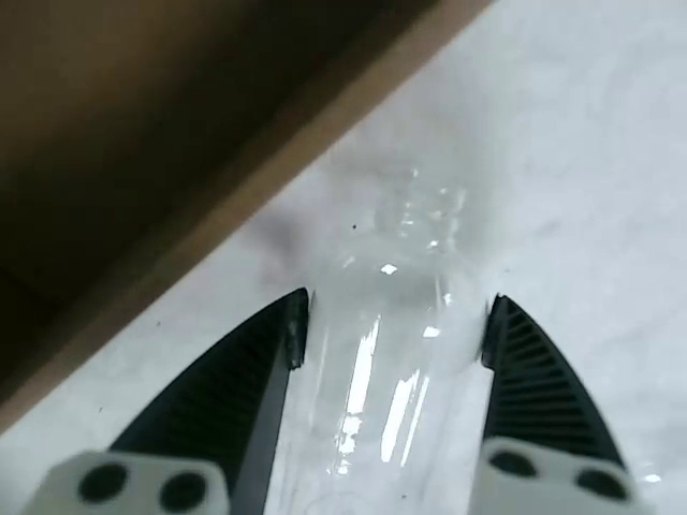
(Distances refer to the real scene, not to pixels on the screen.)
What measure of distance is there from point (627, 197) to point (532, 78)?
0.040 m

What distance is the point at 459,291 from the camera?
0.139 metres

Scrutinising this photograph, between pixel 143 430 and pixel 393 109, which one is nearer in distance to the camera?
pixel 143 430

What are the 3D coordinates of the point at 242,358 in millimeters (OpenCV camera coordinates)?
(-25, 22, 108)

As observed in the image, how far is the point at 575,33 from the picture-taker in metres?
0.107

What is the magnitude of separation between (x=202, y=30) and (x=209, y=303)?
2.91 inches

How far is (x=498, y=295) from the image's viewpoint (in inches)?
5.26

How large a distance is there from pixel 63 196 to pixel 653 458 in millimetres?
201

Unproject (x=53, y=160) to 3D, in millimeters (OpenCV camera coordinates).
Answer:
(-77, -25, 125)

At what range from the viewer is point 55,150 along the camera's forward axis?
0.405ft

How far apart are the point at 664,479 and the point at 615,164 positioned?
120mm

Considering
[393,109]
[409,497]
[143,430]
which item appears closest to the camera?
[143,430]

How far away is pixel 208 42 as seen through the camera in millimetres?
111

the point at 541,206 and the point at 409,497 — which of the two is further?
the point at 409,497

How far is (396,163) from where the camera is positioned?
0.406 feet

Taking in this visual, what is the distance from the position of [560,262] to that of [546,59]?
0.173 ft

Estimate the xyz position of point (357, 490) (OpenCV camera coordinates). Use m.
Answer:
(0.002, 0.086, 0.179)

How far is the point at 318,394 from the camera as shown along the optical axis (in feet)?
0.519

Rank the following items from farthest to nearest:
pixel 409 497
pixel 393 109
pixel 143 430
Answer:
pixel 409 497
pixel 393 109
pixel 143 430

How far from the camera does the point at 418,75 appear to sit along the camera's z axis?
0.113m

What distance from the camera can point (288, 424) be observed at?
0.542 feet

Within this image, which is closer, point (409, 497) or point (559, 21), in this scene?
point (559, 21)
